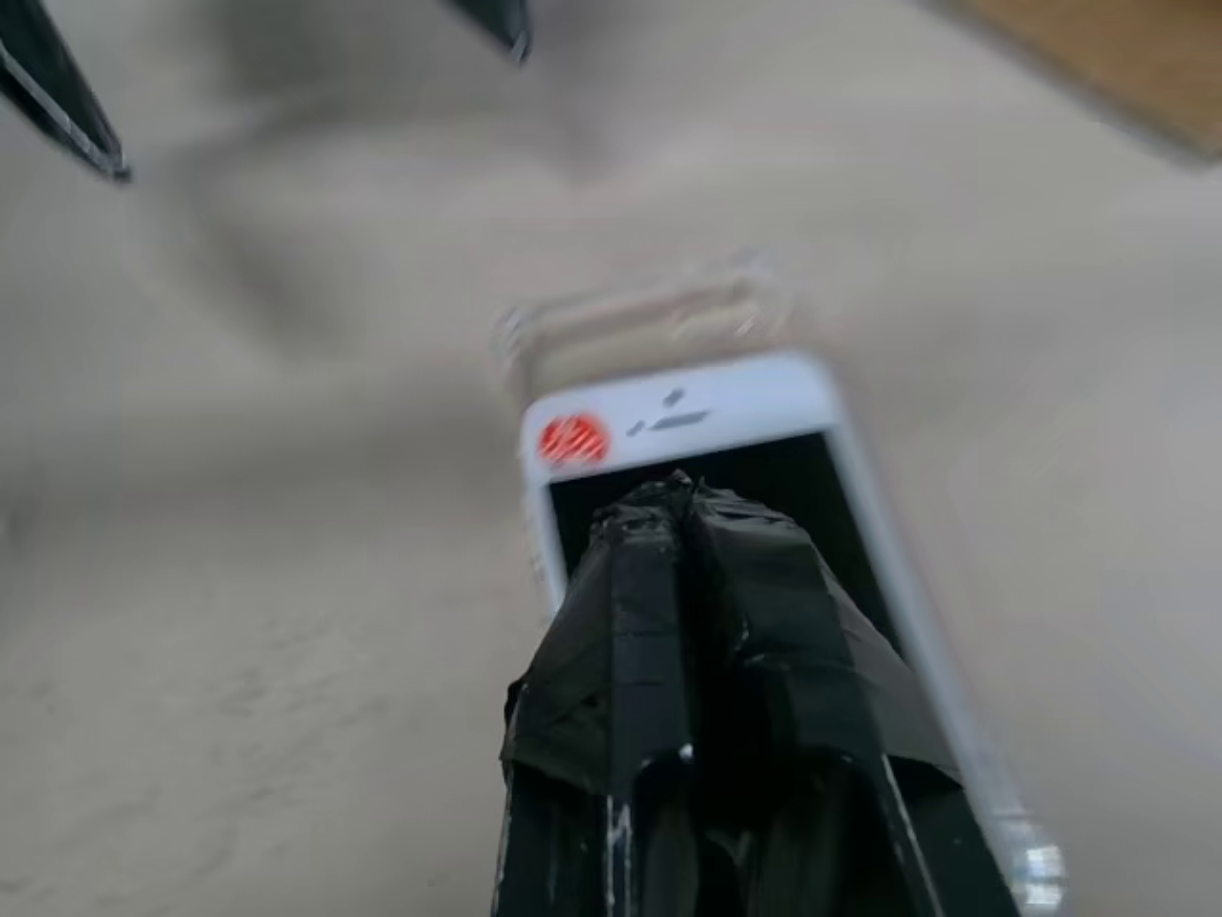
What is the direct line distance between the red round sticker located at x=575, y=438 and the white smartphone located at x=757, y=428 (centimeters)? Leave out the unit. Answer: 3.4
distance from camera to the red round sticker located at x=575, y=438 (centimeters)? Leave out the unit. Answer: 14.0
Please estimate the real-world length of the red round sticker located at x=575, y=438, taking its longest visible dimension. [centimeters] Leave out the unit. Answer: 1.3
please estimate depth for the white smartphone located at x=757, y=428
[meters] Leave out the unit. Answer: 0.140
